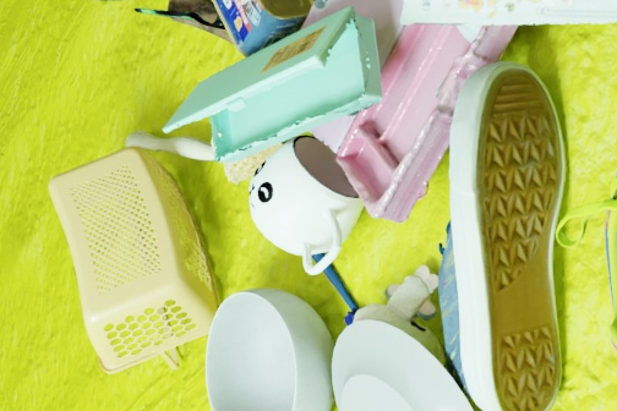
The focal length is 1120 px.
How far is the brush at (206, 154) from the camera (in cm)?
107.8
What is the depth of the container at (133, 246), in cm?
108.7
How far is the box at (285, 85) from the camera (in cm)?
85.1
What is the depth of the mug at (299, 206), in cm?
88.3
